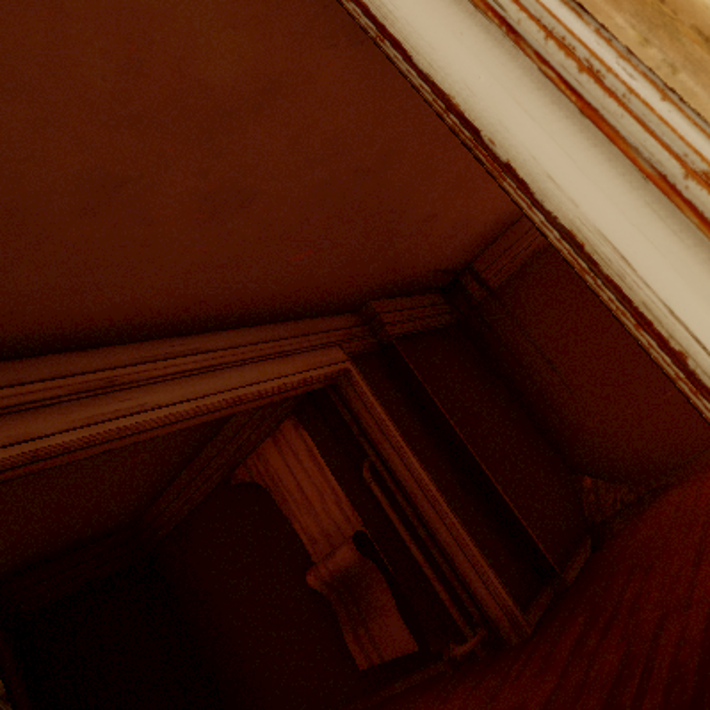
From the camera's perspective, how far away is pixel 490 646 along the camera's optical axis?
600 centimetres

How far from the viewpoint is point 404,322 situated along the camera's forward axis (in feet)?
24.1

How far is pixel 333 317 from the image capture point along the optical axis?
6.70 metres

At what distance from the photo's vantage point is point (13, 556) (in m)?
7.46

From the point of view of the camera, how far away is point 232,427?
7.82 metres

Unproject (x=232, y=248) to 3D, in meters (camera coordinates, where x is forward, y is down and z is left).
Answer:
(4.32, -0.83, 0.93)

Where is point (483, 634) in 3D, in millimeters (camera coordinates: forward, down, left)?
(5765, 2718, -1270)

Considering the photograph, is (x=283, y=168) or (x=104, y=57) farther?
(x=283, y=168)

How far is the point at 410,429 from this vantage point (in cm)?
647

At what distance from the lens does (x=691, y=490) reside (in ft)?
20.6

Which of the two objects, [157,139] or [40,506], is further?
[40,506]

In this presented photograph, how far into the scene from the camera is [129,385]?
4.45m

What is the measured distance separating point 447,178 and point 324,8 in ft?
8.99

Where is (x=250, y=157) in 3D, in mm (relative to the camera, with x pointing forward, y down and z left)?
(3555, -1263, 661)

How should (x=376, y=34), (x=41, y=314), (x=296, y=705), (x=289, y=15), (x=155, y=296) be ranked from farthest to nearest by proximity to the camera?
(x=296, y=705), (x=155, y=296), (x=41, y=314), (x=289, y=15), (x=376, y=34)

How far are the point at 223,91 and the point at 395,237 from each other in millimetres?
3113

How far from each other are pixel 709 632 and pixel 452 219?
175 inches

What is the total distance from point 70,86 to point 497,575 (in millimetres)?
5400

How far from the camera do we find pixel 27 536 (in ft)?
23.5

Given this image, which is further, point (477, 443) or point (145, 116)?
point (477, 443)

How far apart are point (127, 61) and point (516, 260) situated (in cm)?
626

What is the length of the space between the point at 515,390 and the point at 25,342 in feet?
20.2

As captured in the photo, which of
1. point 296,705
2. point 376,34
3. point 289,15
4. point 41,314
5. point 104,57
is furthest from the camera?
point 296,705
